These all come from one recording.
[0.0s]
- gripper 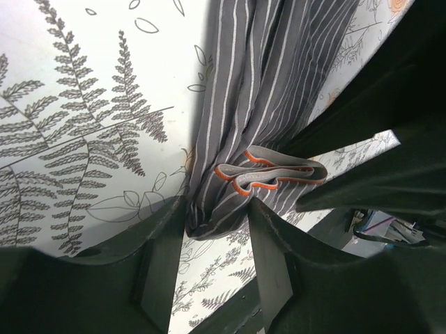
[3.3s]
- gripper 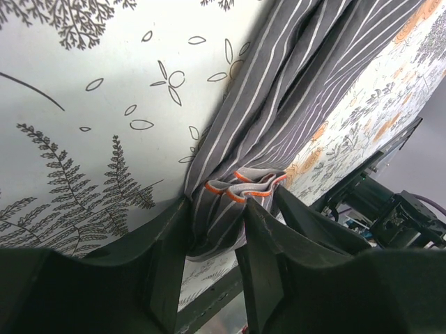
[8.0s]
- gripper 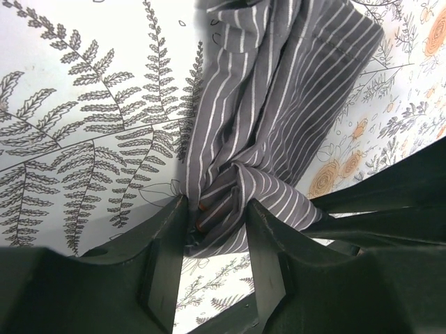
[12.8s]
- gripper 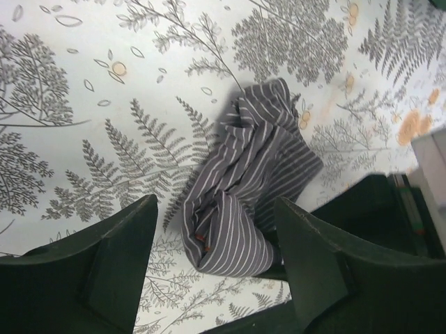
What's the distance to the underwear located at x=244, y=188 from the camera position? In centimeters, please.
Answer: 21.4 centimetres
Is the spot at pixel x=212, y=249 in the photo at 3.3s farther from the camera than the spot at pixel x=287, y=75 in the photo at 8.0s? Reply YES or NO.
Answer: YES
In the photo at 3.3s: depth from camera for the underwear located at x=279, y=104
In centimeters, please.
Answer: 14.3 centimetres
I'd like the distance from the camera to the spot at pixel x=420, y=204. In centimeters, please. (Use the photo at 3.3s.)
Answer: 40.8 centimetres
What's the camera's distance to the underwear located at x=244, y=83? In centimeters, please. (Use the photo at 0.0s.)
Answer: 13.5 centimetres
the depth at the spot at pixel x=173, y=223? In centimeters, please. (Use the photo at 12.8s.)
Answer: 21.3 centimetres
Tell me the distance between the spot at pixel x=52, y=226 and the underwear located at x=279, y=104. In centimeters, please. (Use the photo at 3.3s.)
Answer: 11.7 centimetres
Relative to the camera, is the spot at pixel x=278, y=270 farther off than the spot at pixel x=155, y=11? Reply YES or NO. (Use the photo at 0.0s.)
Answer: NO
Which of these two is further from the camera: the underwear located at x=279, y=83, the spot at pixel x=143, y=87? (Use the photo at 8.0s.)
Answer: The underwear located at x=279, y=83
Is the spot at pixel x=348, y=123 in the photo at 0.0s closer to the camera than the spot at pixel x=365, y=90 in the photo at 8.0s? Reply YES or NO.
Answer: YES
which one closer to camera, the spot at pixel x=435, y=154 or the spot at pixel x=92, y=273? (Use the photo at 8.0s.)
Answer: The spot at pixel x=92, y=273
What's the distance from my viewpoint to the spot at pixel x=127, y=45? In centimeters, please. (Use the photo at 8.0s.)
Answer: 9.9 centimetres
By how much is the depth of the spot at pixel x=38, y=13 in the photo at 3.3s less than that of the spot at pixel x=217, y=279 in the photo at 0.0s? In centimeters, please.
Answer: 15.5 centimetres
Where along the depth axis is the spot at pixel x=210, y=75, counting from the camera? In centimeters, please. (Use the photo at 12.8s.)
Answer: 18.5 centimetres
